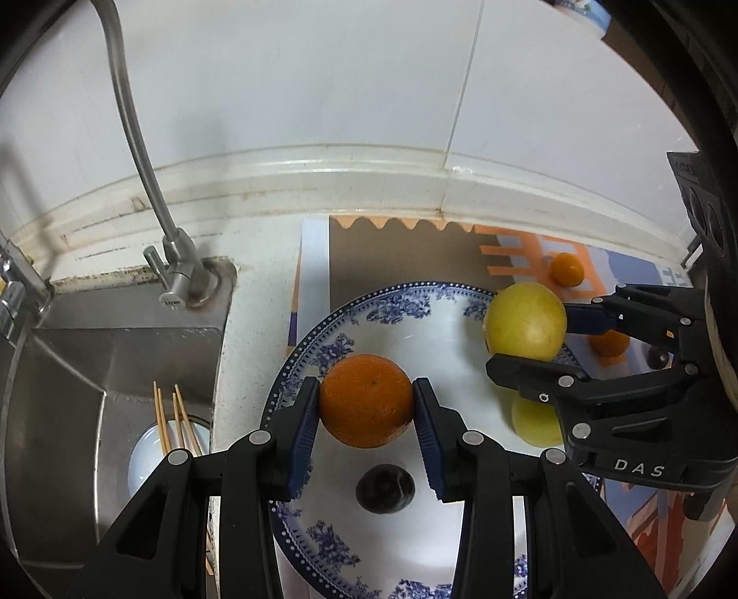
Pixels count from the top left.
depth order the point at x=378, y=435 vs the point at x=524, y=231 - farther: The point at x=524, y=231
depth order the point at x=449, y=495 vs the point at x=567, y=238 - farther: The point at x=567, y=238
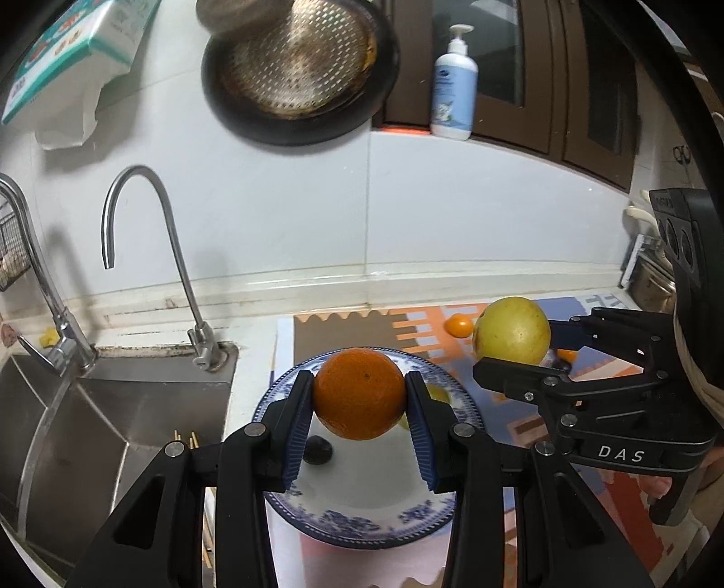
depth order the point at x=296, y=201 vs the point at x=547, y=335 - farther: The point at x=296, y=201
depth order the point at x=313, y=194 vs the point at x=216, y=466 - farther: The point at x=313, y=194
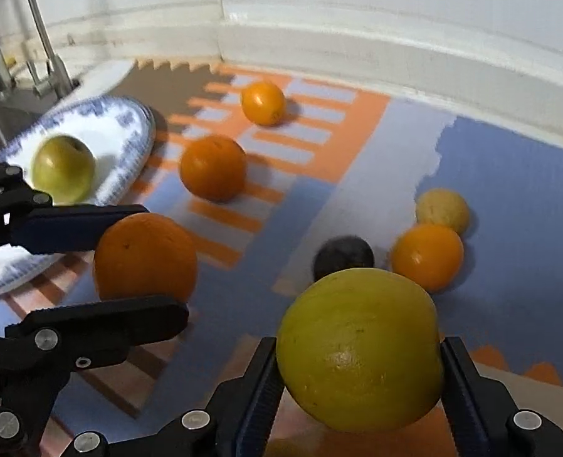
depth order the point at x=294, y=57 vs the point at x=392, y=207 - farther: The point at x=294, y=57
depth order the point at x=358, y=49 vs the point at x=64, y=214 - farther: The point at x=358, y=49
